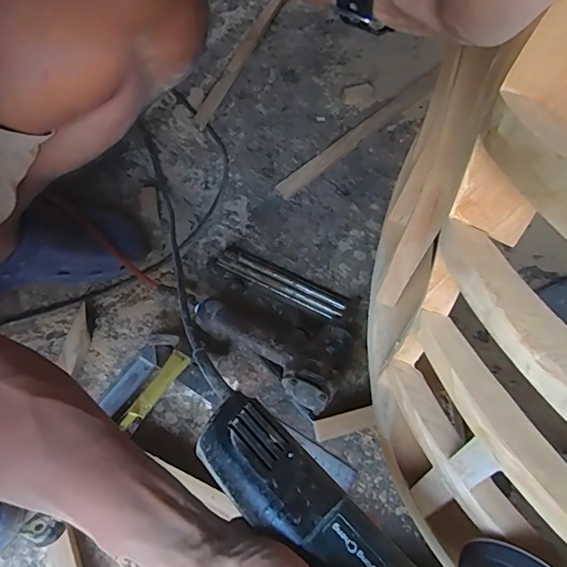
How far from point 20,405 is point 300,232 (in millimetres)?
469

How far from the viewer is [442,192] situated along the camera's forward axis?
1.096 ft

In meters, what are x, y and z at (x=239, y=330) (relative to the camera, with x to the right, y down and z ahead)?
(-0.053, 0.057, 0.561)

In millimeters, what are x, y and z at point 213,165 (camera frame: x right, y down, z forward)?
(-115, -195, 756)

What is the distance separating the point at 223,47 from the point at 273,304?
23.27 inches

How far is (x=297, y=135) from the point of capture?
807mm

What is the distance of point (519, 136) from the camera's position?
0.184 meters

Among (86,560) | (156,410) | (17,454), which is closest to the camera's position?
(17,454)

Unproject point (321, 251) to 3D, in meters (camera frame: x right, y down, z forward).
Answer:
(0.056, -0.047, 0.678)

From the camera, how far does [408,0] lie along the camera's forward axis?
7.75 inches

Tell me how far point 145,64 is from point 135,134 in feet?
1.439

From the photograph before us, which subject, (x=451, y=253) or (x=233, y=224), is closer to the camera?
(x=451, y=253)

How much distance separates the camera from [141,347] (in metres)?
0.586

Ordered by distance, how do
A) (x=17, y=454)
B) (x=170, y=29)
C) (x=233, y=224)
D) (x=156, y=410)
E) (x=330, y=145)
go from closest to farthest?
(x=17, y=454), (x=170, y=29), (x=156, y=410), (x=233, y=224), (x=330, y=145)

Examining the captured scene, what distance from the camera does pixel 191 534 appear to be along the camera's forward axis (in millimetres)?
291

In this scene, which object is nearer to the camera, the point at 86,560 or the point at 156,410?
the point at 86,560

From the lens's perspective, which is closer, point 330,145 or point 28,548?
point 28,548

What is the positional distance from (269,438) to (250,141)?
58.6cm

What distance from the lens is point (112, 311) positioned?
0.610 metres

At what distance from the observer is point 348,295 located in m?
0.640

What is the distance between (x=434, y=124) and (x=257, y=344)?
0.311 m

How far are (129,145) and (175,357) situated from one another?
1.313ft

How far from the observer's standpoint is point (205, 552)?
0.931ft
